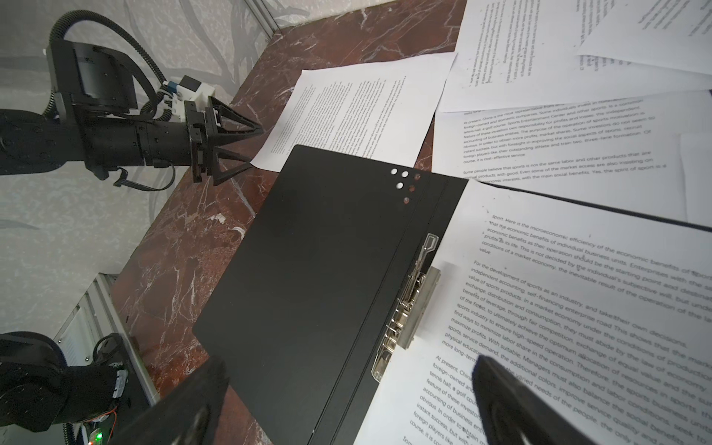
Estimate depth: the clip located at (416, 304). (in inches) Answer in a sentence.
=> Judging by eye, the clip located at (416, 304) is 8.3 inches from the camera.
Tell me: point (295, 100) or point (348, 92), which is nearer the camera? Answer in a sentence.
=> Of point (295, 100) and point (348, 92), nearest the camera position is point (348, 92).
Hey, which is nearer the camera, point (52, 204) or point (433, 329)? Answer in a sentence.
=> Between point (52, 204) and point (433, 329), the one that comes first in depth is point (433, 329).
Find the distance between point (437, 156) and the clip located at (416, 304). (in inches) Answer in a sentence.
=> The segment joining point (437, 156) and the clip located at (416, 304) has a length of 6.4 inches.
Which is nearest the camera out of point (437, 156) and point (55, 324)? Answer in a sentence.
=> From the camera's viewpoint, the closer of point (437, 156) and point (55, 324) is point (437, 156).
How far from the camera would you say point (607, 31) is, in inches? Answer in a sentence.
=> Seen from the camera, point (607, 31) lies at a depth of 9.8 inches.
